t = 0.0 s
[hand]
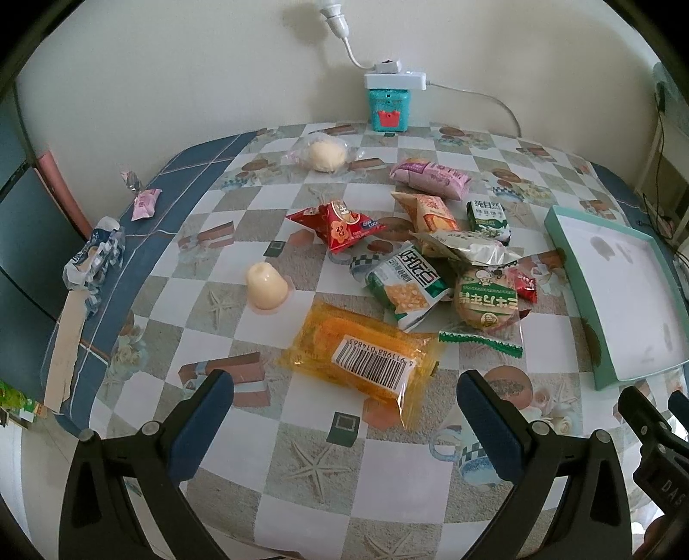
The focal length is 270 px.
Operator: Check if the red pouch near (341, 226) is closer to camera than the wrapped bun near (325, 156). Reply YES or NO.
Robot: YES
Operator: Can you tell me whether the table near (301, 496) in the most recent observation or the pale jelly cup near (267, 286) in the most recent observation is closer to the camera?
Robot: table
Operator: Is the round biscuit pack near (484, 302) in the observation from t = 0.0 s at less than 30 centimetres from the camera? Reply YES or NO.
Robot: YES
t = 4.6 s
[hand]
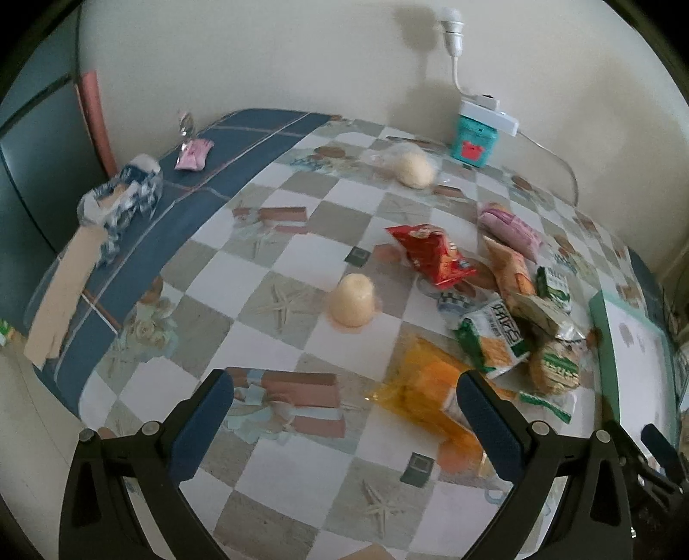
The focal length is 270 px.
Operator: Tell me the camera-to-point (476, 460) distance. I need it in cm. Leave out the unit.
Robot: 16.1
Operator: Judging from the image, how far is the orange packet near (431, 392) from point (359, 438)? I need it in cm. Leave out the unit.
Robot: 6.3
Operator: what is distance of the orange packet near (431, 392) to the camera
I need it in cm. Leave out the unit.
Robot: 15.6
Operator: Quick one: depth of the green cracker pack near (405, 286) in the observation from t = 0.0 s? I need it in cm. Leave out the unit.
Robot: 21.4
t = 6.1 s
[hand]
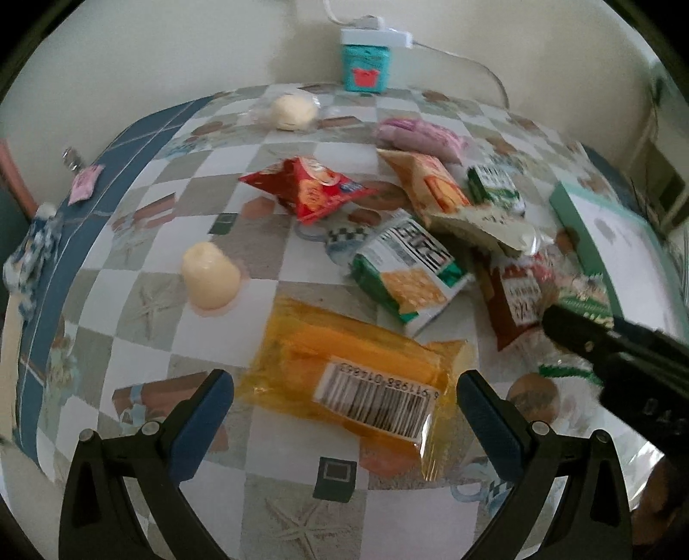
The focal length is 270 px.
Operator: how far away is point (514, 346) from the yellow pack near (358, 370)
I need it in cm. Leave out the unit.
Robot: 12.0
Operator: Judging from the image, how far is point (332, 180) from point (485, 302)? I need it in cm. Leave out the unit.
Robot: 13.9
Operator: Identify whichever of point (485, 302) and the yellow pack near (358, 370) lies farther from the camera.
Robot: point (485, 302)
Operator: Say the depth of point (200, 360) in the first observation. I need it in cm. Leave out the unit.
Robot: 22.2
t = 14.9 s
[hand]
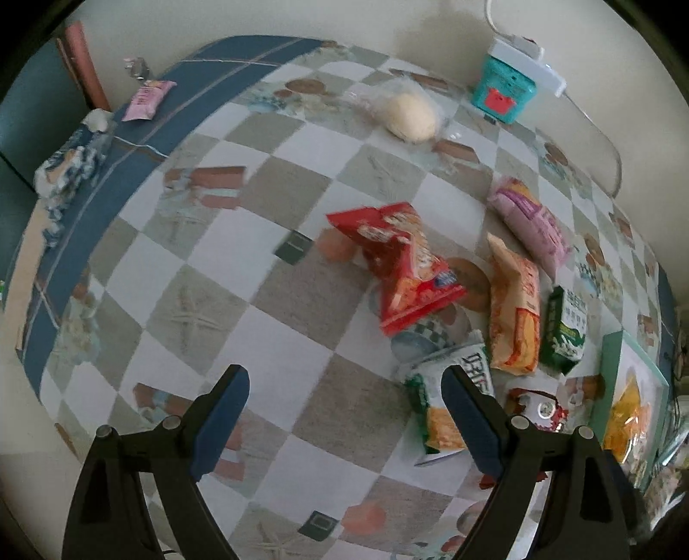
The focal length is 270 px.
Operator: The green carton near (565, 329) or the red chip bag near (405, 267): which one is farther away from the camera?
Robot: green carton
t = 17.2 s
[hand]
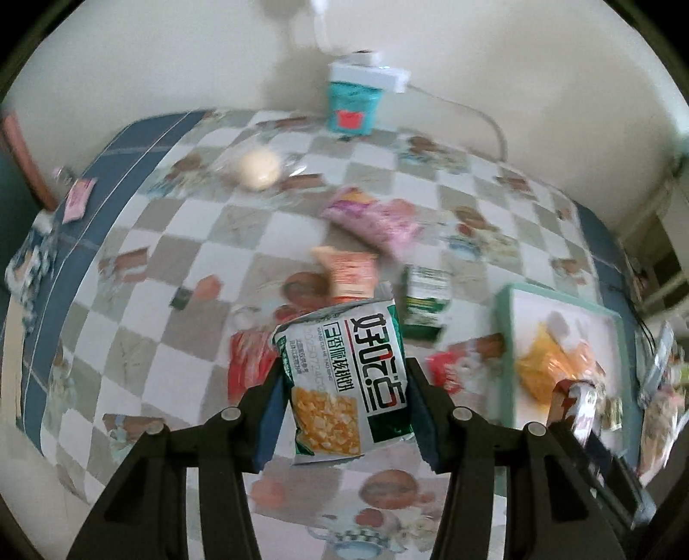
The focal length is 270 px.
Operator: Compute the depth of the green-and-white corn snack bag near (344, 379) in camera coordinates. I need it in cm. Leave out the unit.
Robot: 10.0
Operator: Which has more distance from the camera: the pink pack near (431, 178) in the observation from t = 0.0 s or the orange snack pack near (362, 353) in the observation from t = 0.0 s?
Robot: pink pack
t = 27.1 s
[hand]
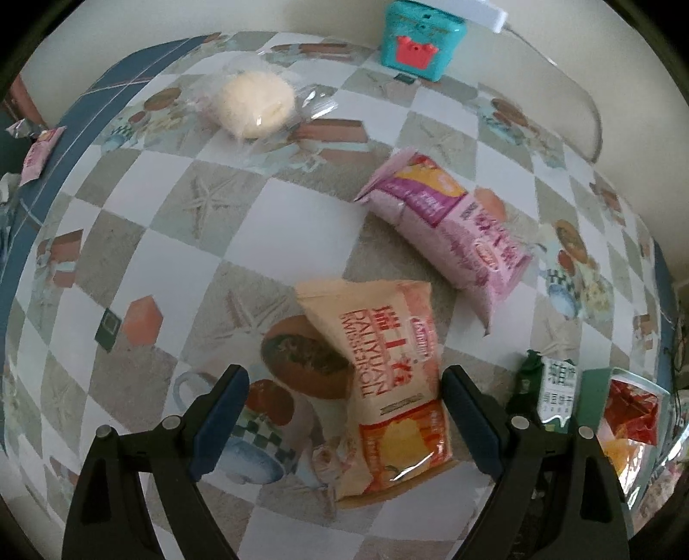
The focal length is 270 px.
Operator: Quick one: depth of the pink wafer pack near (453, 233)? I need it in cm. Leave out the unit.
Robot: 11.8
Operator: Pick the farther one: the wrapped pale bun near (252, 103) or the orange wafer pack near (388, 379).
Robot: wrapped pale bun
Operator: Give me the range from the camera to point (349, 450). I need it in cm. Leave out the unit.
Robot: 10.0
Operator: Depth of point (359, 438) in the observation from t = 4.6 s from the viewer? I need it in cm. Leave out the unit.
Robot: 17.2
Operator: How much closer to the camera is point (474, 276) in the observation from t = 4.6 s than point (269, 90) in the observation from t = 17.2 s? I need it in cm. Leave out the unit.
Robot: 10.9
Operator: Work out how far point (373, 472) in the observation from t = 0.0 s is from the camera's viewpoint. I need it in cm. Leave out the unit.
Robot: 15.8
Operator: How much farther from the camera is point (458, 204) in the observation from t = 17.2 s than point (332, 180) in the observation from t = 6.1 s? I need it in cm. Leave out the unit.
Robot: 16.0
